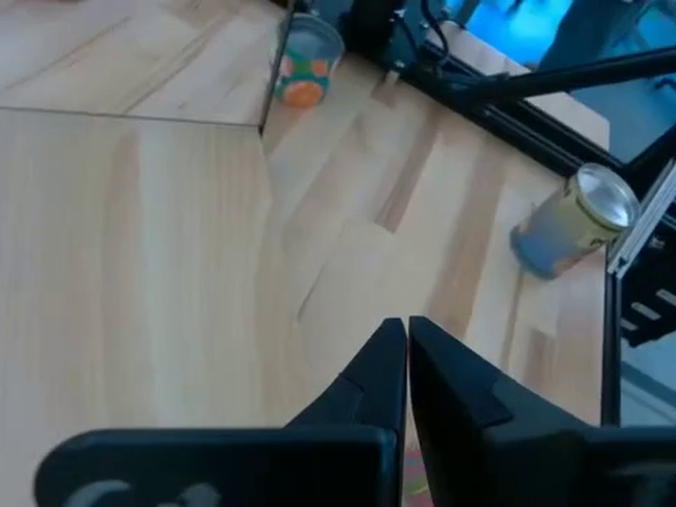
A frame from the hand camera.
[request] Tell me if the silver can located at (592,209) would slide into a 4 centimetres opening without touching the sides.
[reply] no
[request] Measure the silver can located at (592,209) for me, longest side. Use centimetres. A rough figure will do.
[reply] 12
